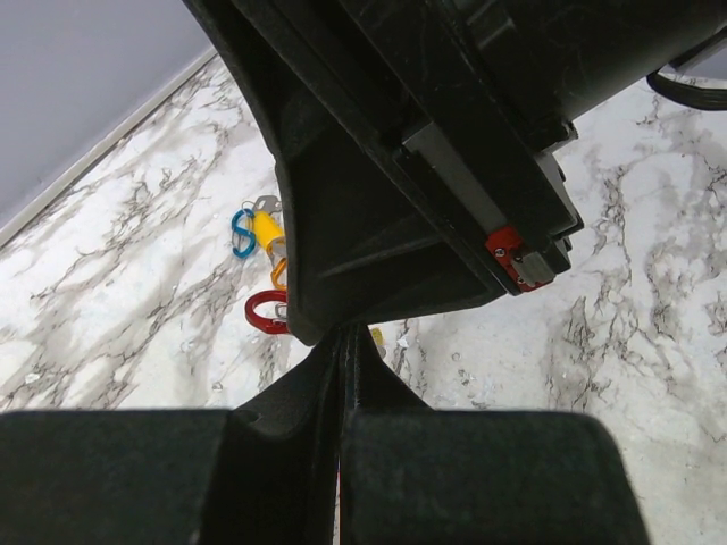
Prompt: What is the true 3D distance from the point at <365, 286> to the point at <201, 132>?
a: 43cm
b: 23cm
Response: a

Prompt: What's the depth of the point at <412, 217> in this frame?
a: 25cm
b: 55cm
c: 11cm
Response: c

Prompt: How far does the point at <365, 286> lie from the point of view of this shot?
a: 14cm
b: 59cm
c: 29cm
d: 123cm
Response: a

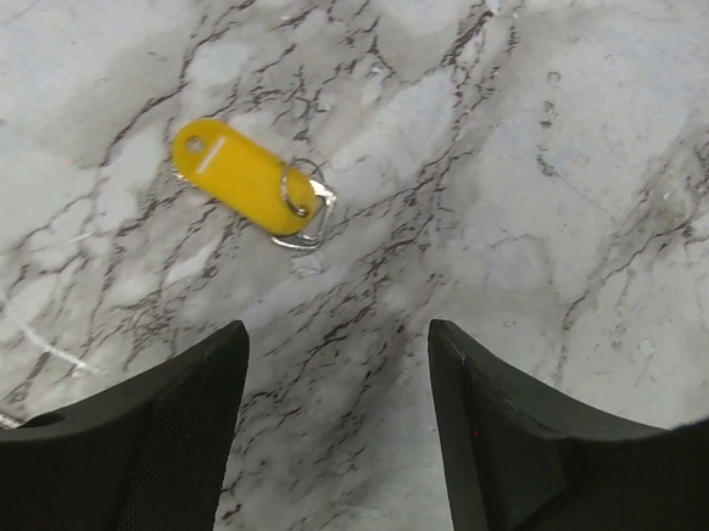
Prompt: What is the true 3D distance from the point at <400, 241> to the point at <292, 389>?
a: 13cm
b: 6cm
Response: b

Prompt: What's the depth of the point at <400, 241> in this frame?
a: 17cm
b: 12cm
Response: a

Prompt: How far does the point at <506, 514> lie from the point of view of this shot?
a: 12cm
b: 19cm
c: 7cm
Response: c

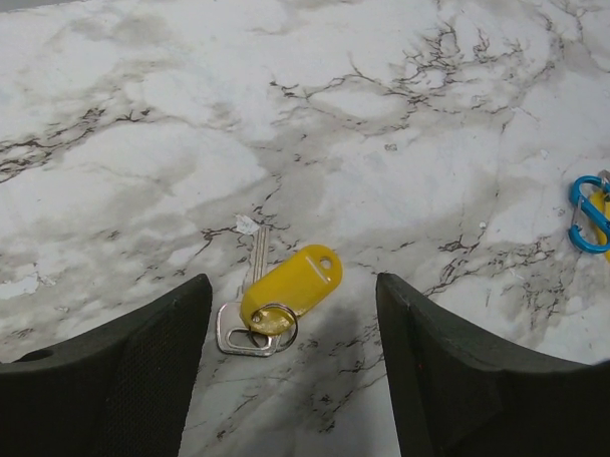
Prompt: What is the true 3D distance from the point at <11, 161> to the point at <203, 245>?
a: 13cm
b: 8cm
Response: b

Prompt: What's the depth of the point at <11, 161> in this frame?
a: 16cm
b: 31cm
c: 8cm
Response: a

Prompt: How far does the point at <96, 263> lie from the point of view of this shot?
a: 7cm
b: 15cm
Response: b

